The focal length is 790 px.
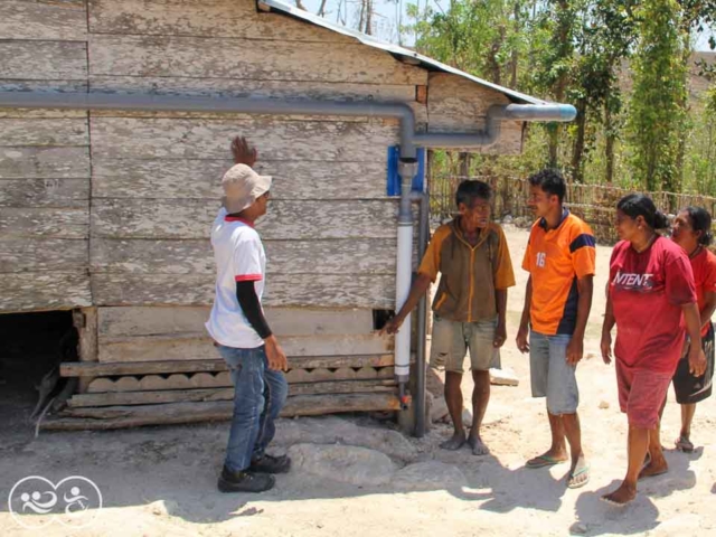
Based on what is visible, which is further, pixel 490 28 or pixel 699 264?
pixel 490 28

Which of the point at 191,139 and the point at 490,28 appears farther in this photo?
the point at 490,28

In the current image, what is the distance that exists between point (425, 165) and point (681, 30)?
519 inches

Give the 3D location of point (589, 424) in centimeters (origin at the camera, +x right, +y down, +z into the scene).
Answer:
(159, 107, 541)

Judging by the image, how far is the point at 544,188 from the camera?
4230mm

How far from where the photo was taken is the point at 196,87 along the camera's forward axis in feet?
14.5

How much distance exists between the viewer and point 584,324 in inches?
167

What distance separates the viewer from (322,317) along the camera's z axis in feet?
15.9

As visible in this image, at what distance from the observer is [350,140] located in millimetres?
4609

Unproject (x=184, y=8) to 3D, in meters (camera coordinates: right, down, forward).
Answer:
(-0.96, -1.43, 4.34)

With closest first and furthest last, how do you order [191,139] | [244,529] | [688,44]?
[244,529] → [191,139] → [688,44]

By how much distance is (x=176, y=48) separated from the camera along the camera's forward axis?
4.38 metres

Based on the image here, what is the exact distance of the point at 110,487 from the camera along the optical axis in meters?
4.08

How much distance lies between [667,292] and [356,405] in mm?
2025

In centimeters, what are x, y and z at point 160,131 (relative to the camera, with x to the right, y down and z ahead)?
(-110, -76, 440)

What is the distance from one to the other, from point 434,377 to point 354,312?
2042 mm

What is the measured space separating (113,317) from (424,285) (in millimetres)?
1842

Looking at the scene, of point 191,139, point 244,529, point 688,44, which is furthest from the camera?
point 688,44

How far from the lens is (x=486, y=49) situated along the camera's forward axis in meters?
18.8

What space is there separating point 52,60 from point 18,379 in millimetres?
2531

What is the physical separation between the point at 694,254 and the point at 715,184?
47.0 ft

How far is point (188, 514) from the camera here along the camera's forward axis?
12.6ft
